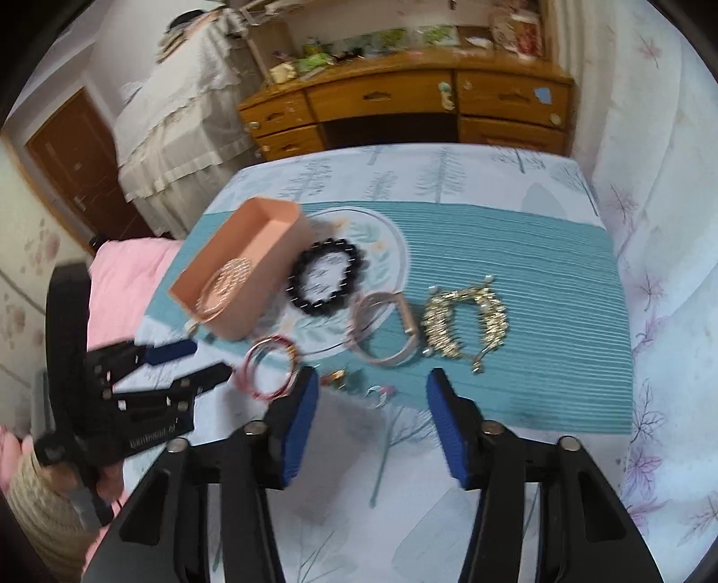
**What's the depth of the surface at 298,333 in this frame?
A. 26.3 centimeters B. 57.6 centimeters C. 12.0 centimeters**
A.

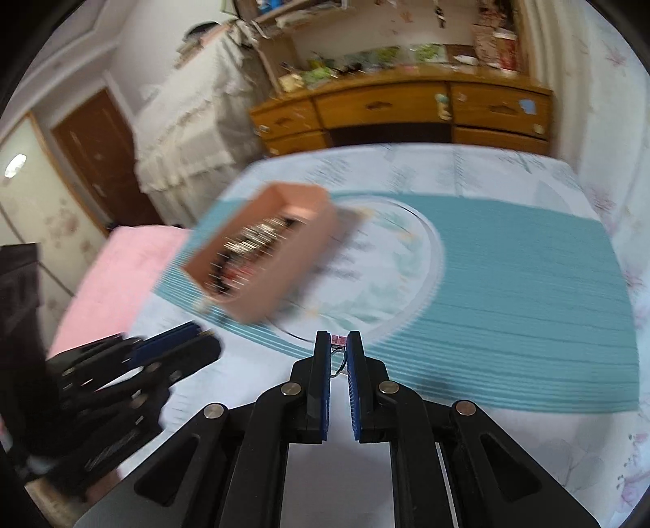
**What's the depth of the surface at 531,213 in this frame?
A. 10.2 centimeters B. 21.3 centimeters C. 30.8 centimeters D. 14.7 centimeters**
B.

